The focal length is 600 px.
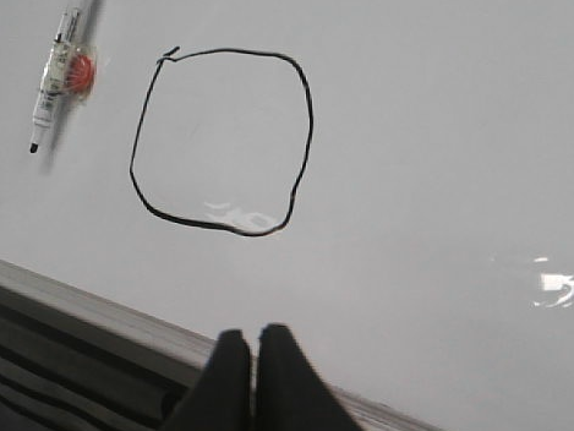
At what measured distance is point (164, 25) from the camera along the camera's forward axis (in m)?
0.42

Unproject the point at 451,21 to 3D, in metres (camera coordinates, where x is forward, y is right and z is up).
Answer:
(0.322, 0.086, 0.103)

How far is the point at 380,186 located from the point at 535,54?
0.10 m

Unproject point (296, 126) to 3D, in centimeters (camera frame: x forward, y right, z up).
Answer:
(36.0, 0.6, 5.3)

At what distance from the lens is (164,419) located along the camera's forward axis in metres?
0.50

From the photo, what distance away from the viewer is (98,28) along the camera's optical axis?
0.45 meters

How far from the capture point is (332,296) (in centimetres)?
33.8

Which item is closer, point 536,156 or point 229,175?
point 536,156

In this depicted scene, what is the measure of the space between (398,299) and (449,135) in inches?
3.53

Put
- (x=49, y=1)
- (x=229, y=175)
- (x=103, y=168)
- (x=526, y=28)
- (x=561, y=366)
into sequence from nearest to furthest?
(x=561, y=366), (x=526, y=28), (x=229, y=175), (x=103, y=168), (x=49, y=1)

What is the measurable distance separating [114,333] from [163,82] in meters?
0.17

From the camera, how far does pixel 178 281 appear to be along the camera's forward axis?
389 millimetres

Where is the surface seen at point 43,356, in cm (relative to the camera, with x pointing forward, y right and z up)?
(56.8, -23.3, -13.5)

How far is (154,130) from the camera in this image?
1.352 ft

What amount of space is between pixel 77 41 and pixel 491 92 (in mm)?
299

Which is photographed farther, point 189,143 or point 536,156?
point 189,143

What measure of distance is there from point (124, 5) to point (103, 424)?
1.230 ft

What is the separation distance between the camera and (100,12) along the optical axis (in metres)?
0.45

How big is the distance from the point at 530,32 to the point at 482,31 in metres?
0.02

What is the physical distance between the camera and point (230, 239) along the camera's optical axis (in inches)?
14.70

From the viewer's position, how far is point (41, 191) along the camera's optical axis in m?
0.46

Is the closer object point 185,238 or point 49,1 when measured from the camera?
point 185,238

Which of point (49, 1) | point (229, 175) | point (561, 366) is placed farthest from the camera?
point (49, 1)
